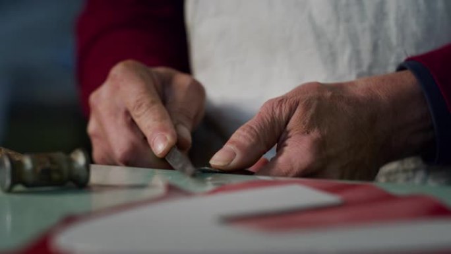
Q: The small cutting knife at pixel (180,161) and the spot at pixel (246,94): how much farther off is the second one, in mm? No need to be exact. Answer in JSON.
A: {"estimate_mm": 233}
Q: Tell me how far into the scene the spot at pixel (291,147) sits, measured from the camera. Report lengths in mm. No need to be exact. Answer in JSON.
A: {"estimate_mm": 743}
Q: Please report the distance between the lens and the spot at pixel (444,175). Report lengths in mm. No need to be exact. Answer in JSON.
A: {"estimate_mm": 904}
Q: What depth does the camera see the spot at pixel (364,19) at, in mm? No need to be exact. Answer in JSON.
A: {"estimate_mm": 928}
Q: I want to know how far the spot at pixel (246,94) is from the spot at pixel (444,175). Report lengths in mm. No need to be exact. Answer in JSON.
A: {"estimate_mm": 206}
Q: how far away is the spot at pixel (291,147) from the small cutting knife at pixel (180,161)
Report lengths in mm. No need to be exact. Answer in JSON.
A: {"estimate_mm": 83}
